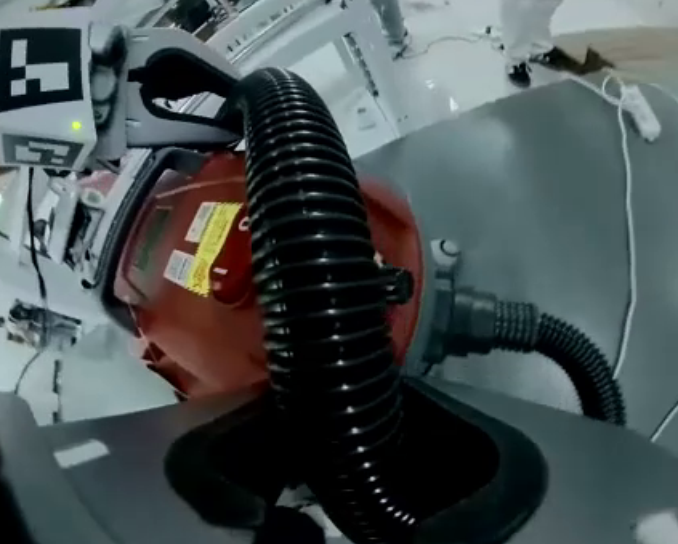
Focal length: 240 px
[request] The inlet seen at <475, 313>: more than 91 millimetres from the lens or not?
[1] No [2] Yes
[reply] [2]
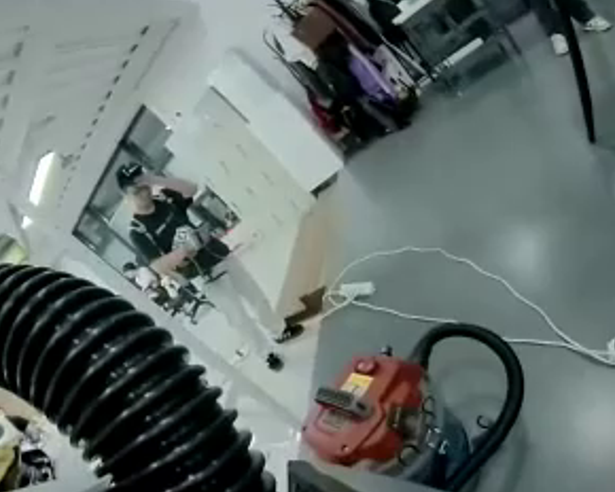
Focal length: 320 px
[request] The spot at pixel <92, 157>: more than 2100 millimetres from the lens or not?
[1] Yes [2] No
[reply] [1]
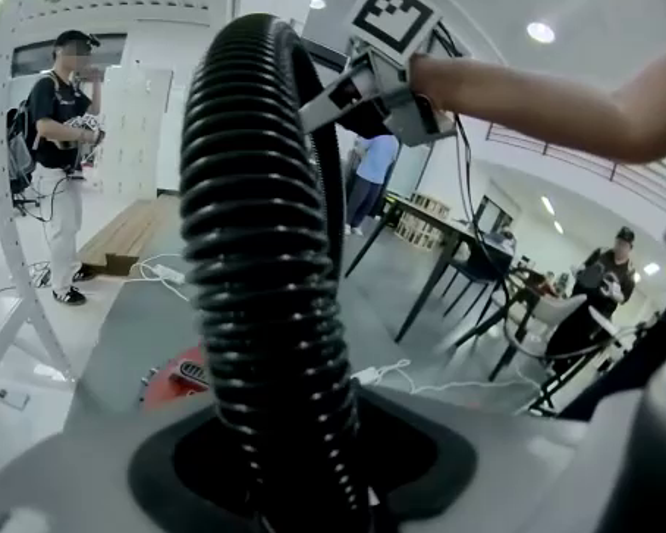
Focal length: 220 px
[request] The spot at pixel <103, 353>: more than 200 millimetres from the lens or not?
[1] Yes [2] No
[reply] [1]
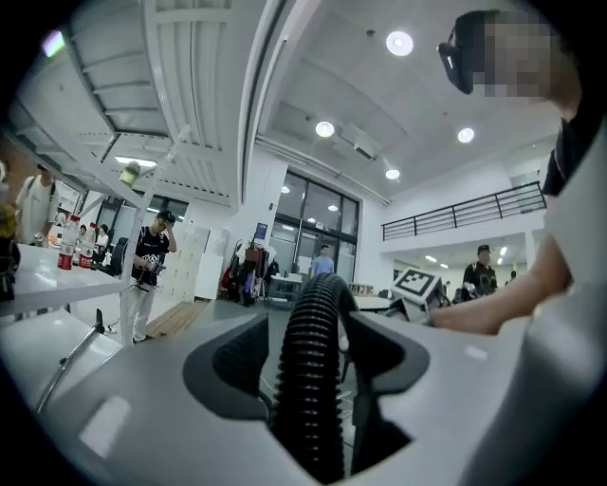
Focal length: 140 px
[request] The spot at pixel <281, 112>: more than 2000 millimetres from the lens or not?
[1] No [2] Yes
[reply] [2]
